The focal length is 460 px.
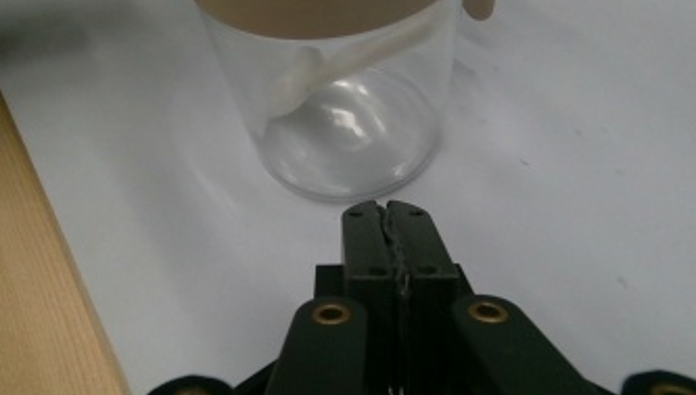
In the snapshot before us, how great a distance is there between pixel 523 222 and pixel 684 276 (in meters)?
0.05

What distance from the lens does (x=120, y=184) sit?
0.606 feet

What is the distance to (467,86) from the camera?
20.0 cm

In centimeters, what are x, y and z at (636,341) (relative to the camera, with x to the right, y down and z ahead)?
(8.9, 4.4, 13.9)

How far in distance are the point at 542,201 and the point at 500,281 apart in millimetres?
37

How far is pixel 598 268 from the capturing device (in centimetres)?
15.2

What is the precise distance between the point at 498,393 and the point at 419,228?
0.04 m

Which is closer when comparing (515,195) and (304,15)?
(304,15)

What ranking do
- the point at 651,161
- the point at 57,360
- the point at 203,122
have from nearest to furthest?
the point at 57,360 < the point at 651,161 < the point at 203,122

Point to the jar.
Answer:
[352,103]

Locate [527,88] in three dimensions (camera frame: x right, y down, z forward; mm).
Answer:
(77, -47, 197)

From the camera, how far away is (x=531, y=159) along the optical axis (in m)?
0.18

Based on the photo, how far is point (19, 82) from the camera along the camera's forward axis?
221 millimetres

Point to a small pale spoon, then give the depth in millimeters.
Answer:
[337, 59], 115 millimeters

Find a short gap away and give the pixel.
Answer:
[383,212]

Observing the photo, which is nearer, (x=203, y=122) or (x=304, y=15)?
(x=304, y=15)

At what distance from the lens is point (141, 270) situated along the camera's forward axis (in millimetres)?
163

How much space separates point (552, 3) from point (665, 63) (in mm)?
59

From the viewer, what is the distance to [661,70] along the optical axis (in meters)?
0.20

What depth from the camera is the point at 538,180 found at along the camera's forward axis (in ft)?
0.56
